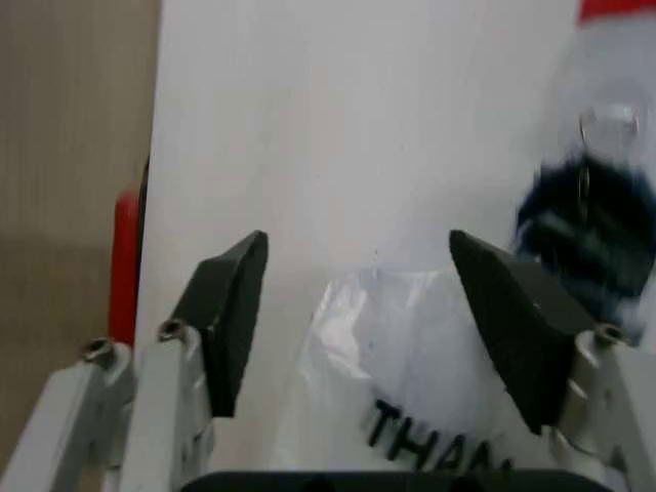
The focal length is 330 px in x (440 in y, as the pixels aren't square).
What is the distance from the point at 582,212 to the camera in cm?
15.1

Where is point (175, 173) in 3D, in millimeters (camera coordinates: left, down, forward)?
(275, -106, 622)

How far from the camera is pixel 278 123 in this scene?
382 millimetres

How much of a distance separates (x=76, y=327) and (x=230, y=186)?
98.5 cm

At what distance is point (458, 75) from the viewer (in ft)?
0.745

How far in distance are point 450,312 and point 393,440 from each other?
6.8 centimetres

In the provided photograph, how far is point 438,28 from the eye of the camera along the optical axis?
0.785 feet

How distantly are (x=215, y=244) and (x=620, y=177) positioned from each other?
0.453 m

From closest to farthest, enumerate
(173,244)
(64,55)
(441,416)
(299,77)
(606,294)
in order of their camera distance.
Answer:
1. (606,294)
2. (441,416)
3. (299,77)
4. (173,244)
5. (64,55)

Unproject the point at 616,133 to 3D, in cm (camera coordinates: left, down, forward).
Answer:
(-14.7, -4.3, 16.3)

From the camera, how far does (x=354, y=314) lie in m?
0.230

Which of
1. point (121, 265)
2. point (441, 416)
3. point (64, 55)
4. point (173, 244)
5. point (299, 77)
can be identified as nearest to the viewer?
point (441, 416)

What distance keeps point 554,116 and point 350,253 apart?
16.6 centimetres

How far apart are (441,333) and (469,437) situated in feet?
0.147

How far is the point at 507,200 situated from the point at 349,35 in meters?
0.182

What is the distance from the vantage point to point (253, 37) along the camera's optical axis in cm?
42.3

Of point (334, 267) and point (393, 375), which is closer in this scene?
point (393, 375)

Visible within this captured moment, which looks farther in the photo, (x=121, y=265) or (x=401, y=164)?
(x=121, y=265)

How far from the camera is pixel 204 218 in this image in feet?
1.713

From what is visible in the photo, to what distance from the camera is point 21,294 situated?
3.814 ft

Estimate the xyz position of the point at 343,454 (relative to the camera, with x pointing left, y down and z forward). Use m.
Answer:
(-0.014, 0.100, 0.217)

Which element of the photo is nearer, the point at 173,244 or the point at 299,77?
the point at 299,77

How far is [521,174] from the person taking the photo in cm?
19.9
